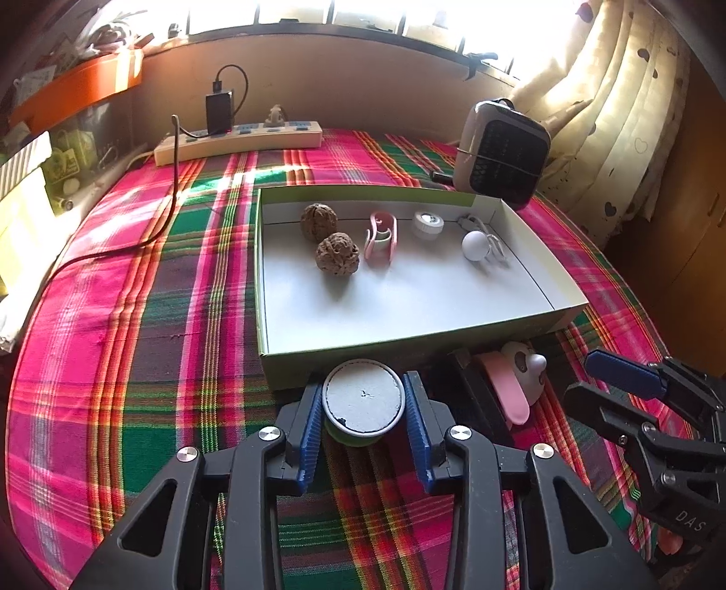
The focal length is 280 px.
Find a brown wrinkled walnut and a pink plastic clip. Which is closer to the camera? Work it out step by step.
Brown wrinkled walnut: at (336, 254), depth ~ 16.9 cm
Pink plastic clip: at (381, 236), depth ~ 20.9 cm
Depths: 16.9 < 20.9
Closer to the camera: brown wrinkled walnut
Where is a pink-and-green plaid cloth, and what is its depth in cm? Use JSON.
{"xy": [139, 361], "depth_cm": 12.5}
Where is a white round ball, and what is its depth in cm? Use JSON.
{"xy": [475, 244], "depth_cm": 21.7}
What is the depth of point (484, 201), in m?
0.254
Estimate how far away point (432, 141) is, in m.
0.496
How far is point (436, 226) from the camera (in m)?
0.220
